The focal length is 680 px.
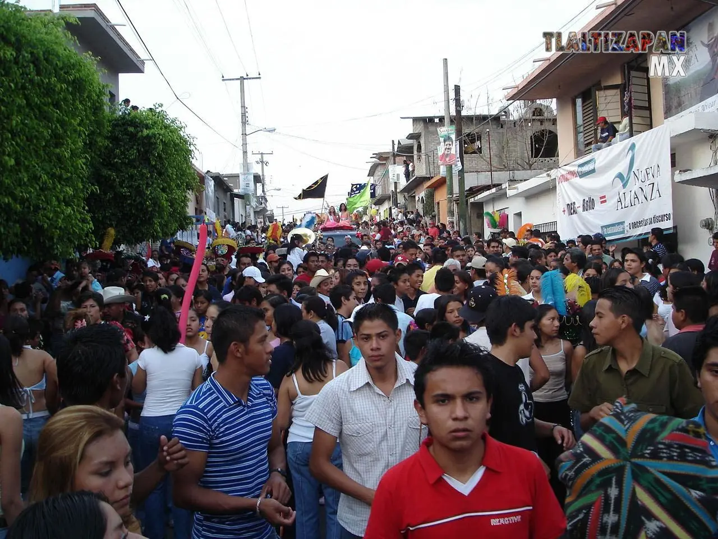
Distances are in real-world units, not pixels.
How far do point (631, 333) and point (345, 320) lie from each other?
3265mm

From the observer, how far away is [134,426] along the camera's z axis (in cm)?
576

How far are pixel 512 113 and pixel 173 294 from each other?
31.6m

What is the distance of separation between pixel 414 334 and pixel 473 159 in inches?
1466

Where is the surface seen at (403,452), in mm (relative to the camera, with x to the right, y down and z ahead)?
(214, 889, 3295)

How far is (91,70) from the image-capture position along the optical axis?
11.7 meters

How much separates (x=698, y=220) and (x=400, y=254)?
5833mm

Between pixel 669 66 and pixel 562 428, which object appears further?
pixel 669 66

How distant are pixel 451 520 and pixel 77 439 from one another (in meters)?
1.29

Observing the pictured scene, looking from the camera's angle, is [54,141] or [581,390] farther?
[54,141]

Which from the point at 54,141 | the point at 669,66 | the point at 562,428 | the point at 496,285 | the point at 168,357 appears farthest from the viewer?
the point at 669,66

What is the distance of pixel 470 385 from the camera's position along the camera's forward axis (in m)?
2.47

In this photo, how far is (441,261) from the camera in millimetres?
10359

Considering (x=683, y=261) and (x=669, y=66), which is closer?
(x=683, y=261)

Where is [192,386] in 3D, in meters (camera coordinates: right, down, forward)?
(-1.34, 0.94, 5.47)

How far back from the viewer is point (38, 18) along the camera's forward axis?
10.8m

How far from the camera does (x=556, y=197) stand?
19812 millimetres

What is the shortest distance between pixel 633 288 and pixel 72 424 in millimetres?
3415

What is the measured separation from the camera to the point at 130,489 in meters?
2.35

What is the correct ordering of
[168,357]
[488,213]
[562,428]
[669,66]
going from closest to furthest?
[562,428] → [168,357] → [669,66] → [488,213]

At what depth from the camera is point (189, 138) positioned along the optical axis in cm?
1703

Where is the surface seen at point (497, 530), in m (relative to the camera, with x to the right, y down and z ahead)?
(0.46, 0.87, 2.27)

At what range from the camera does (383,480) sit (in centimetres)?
238
